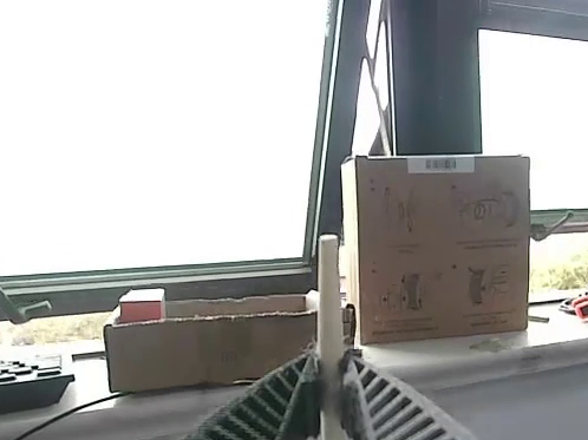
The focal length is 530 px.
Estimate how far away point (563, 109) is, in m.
1.001
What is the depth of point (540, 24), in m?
0.810
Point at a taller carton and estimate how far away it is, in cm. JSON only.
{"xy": [436, 227], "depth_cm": 53.7}
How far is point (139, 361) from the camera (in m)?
0.384
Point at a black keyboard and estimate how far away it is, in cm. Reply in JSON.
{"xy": [0, 386], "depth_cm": 35.7}
